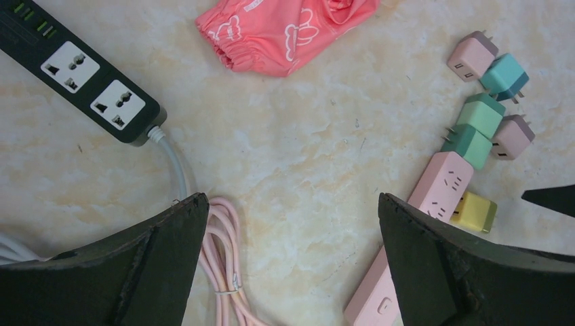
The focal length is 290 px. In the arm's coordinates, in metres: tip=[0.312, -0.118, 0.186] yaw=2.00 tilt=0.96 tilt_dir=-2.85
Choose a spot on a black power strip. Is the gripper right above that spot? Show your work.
Black power strip: at (88, 75)
Spot straight below the gripper: (262, 192)
Offset right in the picture ≈ -0.158 m
Offset up in the picture ≈ 0.104 m
Picture right, in the arm's axes = (cos(yaw), sin(yaw)) = (cos(2.00), sin(2.00)) = (-0.416, 0.909)
Picture up, in the arm's axes = (-sin(yaw), cos(yaw)) = (-0.909, -0.416)
Move = offset right · picture right + offset up · picture up = -0.158 · (-0.416, 0.909) + 0.104 · (-0.909, -0.416) = (-0.029, -0.187) m
New position = tip + move = (0.312, -0.118) + (-0.029, -0.187) = (0.283, -0.305) m
Distance to move = √((-0.029)² + (-0.187)²) = 0.189 m
Lined up (within 0.02 m)? 0.189 ≥ 0.02, so no
